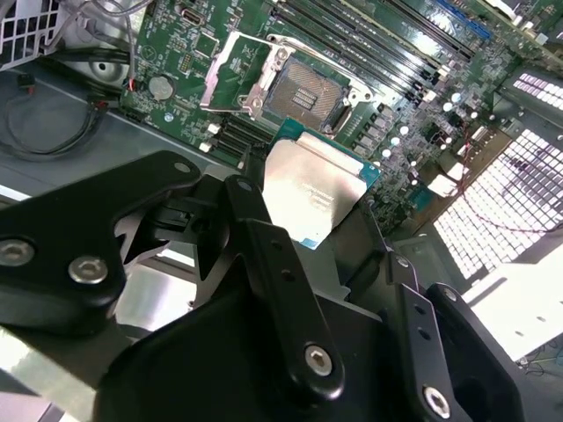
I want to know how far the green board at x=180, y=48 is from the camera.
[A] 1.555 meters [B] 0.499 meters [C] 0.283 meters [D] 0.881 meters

[C]

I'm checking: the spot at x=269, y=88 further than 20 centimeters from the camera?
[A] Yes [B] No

[A]

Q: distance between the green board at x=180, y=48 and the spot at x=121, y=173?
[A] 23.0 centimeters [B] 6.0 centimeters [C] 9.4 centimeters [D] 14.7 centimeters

[A]

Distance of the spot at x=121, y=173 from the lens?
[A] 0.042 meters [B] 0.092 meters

[B]

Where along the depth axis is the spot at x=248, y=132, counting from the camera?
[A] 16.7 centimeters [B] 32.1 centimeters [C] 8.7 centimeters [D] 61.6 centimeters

[B]

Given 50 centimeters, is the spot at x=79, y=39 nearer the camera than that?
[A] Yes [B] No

[A]

